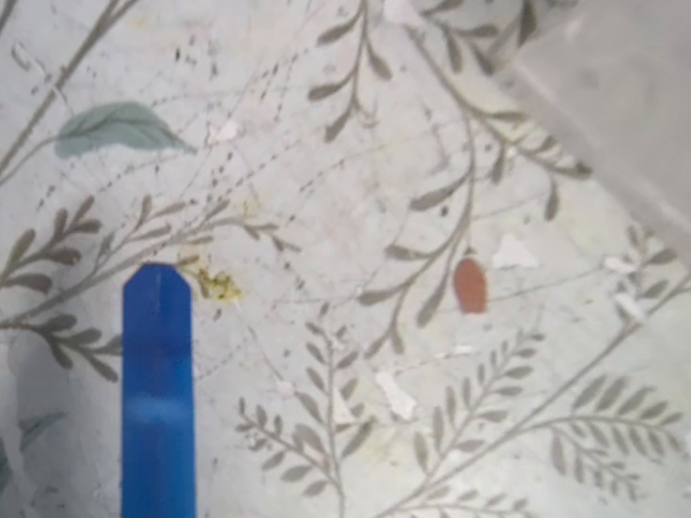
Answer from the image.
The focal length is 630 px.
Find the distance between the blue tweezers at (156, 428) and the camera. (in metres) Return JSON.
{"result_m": 0.085}
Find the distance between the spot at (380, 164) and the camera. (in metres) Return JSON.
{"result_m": 0.139}
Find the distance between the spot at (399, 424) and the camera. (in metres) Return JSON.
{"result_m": 0.134}
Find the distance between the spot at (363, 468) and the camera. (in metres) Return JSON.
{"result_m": 0.131}
